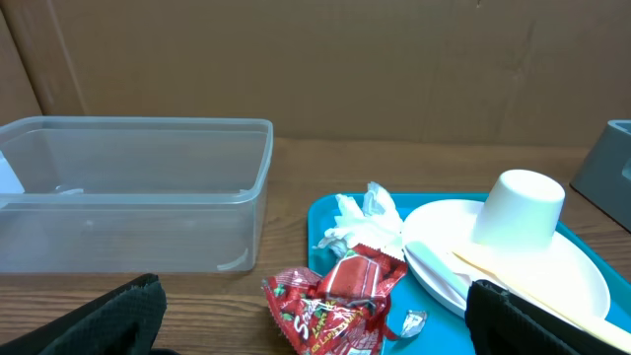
Would the gripper have to move left or right to meet the cup?
=> right
distance from camera to the cup?
=> ~0.310 metres
